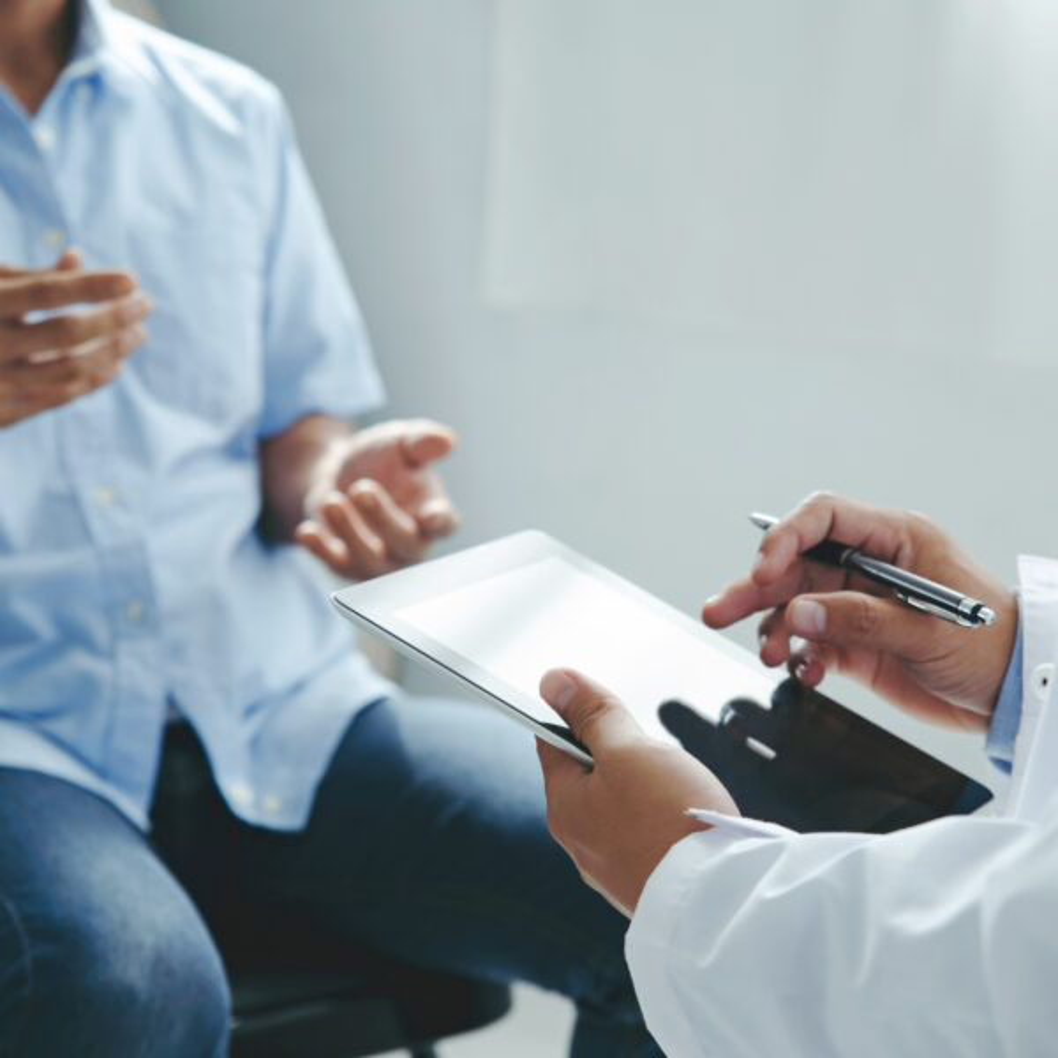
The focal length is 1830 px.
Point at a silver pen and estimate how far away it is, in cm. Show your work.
Pixel: (898, 581)
Opposite edges: (750, 517), (993, 621)
Span in the image = sqrt((993 - 750)^2 + (621 - 517)^2) = 264 px
Real span ≈ 12.5 cm
Distance = focal length * real span / span in the image = 1830 * 12.5 / 264 = 86.6 cm
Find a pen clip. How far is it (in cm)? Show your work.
Pixel: (935, 610)
Opposite edges: (896, 595), (976, 626)
Span in the image = sqrt((976 - 896)^2 + (626 - 595)^2) = 86 px
Real span ≈ 4.0 cm
Distance = focal length * real span / span in the image = 1830 * 4.0 / 86 = 85.1 cm
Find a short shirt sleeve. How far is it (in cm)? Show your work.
Pixel: (309, 305)
Opposite edges: (277, 97), (323, 411)
Span in the image = sqrt((323 - 277)^2 + (411 - 97)^2) = 317 px
Real span ≈ 21.0 cm
Distance = focal length * real span / span in the image = 1830 * 21.0 / 317 = 121.2 cm
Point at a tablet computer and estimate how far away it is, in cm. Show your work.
Pixel: (623, 653)
Opposite edges: (342, 589), (988, 796)
Span in the image = sqrt((988 - 342)^2 + (796 - 589)^2) = 678 px
Real span ≈ 32.3 cm
Distance = focal length * real span / span in the image = 1830 * 32.3 / 678 = 87.2 cm
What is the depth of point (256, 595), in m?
1.156
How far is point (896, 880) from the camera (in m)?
0.676
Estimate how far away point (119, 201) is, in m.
1.109
